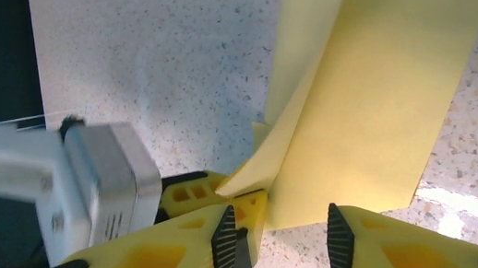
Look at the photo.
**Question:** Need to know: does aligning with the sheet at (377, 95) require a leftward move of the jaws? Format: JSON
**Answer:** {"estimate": false}

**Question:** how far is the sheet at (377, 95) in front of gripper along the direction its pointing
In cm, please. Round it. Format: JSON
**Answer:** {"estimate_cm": 7}

